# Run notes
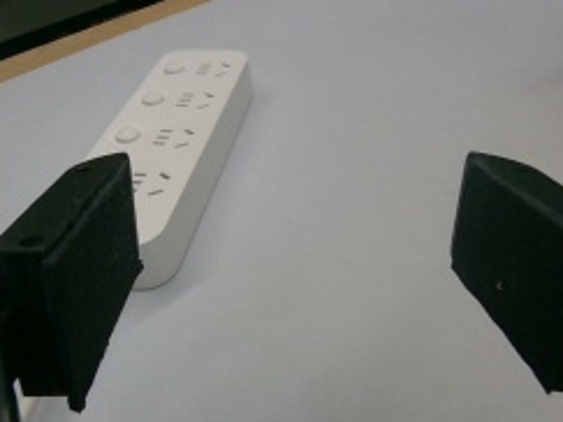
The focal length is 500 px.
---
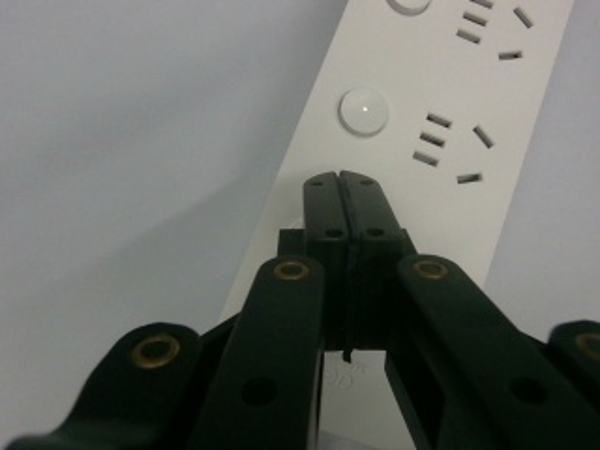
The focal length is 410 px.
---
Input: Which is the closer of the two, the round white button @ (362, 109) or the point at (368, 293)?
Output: point at (368, 293)
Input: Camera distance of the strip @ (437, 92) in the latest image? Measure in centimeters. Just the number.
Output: 12.3
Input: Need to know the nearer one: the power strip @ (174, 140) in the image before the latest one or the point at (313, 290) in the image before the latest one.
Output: point at (313, 290) in the image before the latest one
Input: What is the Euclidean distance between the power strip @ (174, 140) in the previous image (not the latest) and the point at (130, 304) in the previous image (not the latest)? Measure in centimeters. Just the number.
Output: 10.3
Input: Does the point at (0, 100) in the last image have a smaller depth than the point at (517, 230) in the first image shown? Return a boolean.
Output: false
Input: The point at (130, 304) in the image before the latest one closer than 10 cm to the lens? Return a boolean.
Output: false
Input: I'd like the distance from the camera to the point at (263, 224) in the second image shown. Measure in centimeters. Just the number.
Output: 10.4
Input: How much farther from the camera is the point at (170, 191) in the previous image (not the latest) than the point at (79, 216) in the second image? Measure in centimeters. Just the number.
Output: 11.6
